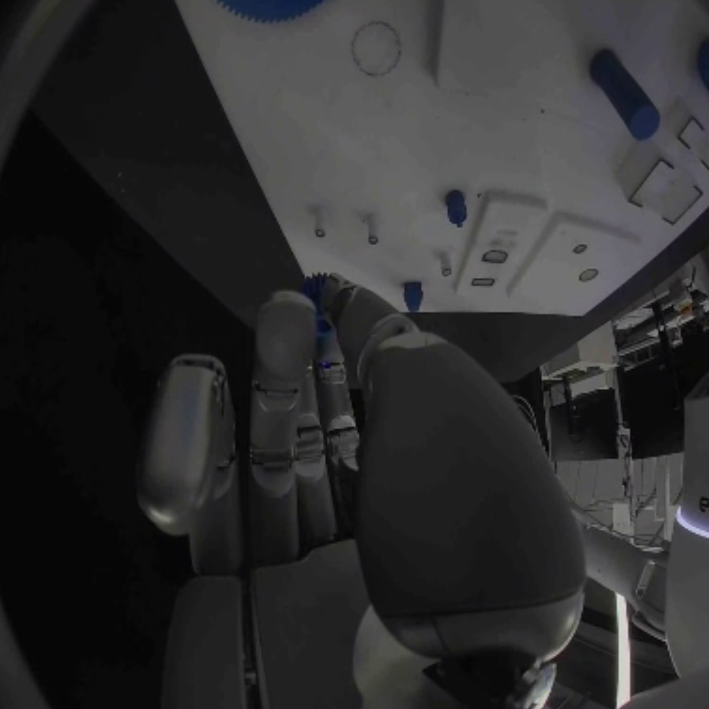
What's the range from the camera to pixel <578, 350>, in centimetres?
104.7 centimetres
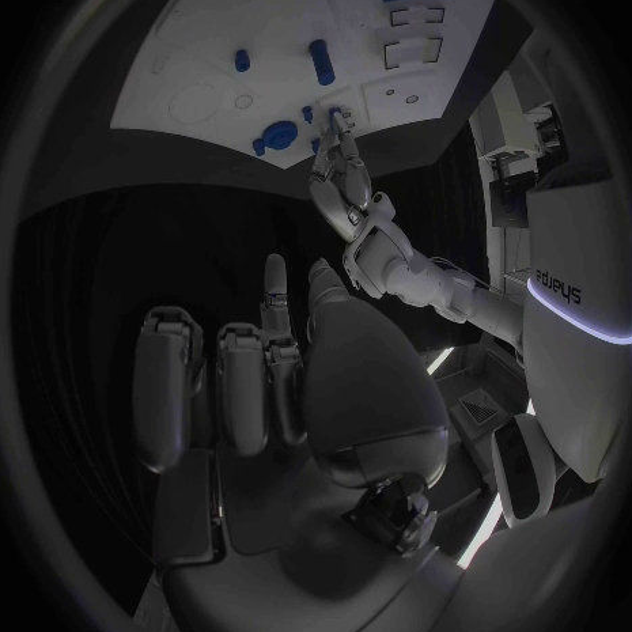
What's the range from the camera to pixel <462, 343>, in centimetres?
124.6 centimetres
